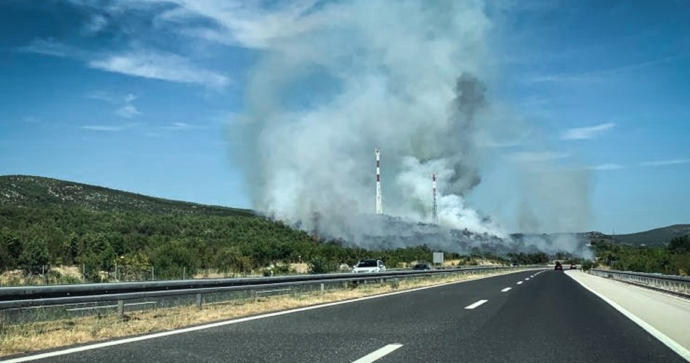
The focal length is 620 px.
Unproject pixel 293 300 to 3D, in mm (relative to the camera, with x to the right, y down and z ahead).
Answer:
(-1645, 3800, 19983)

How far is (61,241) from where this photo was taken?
6244 cm

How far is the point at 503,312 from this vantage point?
15606mm

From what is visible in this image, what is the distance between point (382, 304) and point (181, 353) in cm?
1043

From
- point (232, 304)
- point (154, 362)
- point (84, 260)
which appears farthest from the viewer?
point (84, 260)

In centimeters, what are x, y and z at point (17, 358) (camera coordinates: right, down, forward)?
(-420, 226, 804)

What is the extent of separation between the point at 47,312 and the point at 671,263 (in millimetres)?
61416

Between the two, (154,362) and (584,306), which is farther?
(584,306)

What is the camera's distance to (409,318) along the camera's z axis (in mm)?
14017

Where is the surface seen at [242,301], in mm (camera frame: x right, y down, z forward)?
(-3188, 3743, 19491)

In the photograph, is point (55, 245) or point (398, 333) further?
point (55, 245)

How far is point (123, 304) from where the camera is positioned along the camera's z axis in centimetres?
1367

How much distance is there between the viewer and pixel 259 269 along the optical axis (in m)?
61.5

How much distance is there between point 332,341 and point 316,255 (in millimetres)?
66781

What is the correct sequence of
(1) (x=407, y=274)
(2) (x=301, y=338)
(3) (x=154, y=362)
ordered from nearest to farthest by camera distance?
(3) (x=154, y=362) → (2) (x=301, y=338) → (1) (x=407, y=274)

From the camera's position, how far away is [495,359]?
8354mm

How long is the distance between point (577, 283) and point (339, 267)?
25854 millimetres

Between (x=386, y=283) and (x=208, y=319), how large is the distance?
21.5 metres

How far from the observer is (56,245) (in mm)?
60373

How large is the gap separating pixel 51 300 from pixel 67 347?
9.56ft

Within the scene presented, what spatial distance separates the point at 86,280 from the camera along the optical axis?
105 ft

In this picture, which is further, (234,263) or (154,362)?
(234,263)

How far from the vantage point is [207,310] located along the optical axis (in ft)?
52.5
